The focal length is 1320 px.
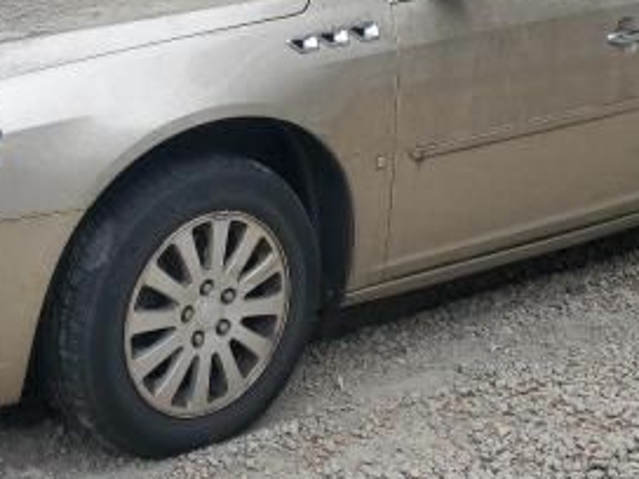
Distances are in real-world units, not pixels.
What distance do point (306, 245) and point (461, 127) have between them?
0.60 metres

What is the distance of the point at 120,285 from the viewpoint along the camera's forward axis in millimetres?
2930

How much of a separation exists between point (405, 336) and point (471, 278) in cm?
61

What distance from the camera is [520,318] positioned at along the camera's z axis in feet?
13.9

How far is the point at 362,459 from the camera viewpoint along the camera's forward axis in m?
3.30

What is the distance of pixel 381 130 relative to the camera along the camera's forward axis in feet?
11.2

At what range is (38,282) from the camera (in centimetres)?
283

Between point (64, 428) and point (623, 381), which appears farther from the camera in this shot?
point (623, 381)

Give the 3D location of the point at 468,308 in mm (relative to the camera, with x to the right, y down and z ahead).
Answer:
(475, 219, 4313)

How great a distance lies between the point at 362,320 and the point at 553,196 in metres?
0.70

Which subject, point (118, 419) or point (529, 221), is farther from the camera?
point (529, 221)

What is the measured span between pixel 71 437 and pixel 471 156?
1326mm

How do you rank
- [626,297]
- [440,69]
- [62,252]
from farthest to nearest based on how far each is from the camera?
[626,297] > [440,69] > [62,252]

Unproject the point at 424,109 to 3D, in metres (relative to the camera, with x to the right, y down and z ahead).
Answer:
(0.28, -0.35, 3.51)

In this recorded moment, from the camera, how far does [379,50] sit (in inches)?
134

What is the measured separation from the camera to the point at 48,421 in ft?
11.0

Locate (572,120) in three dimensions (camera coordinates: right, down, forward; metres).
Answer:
(0.74, -0.35, 3.95)

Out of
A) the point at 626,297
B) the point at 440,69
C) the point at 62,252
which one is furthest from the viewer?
the point at 626,297

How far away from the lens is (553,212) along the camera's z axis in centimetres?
403

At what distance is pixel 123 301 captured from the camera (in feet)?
9.66

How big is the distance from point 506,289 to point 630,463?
3.94 feet

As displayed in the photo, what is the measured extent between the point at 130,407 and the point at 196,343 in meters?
0.23

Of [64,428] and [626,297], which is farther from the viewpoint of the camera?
[626,297]
